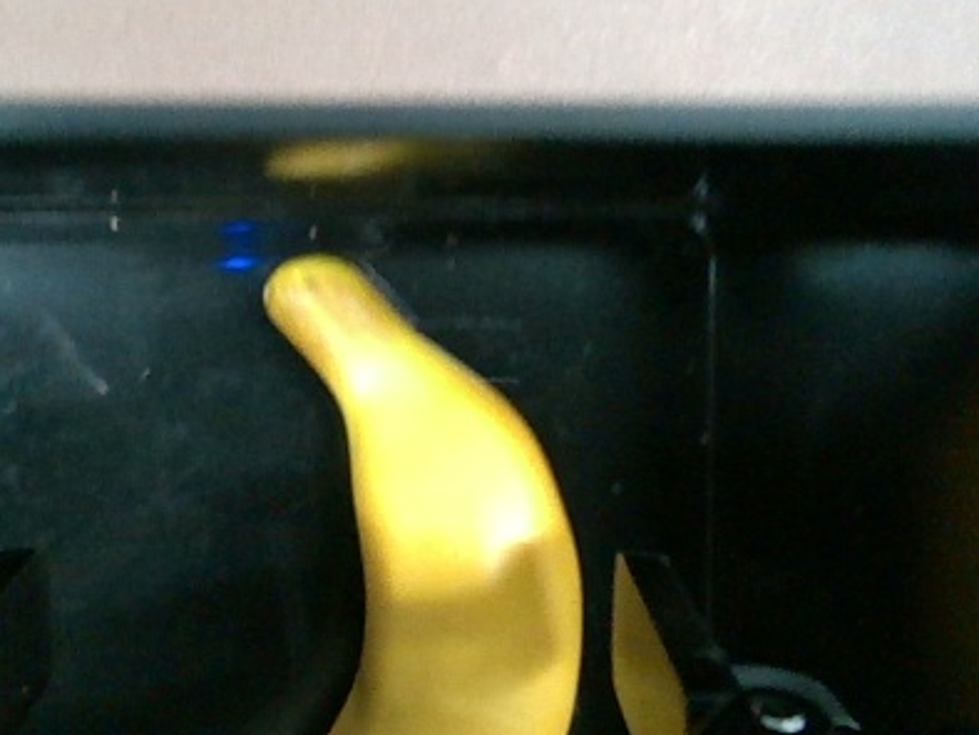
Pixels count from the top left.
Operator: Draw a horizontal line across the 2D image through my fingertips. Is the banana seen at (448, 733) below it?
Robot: yes
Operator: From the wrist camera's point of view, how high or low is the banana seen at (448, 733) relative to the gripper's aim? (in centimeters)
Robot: 2.0 cm down
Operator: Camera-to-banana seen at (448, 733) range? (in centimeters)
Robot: 16.3 cm
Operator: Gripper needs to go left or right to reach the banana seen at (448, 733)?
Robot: right
